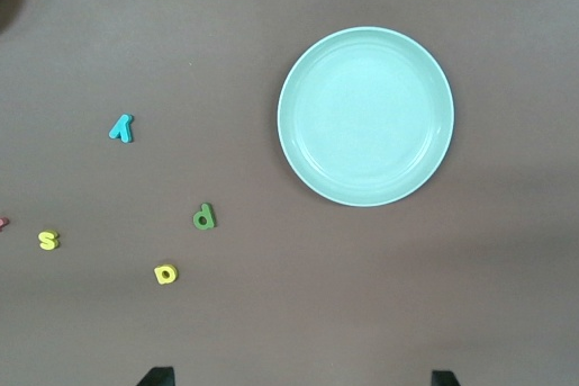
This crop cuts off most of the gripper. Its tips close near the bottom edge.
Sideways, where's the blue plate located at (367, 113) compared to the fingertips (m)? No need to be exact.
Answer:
right: 0.05 meters
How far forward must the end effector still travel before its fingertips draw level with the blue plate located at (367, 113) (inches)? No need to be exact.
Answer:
14 inches
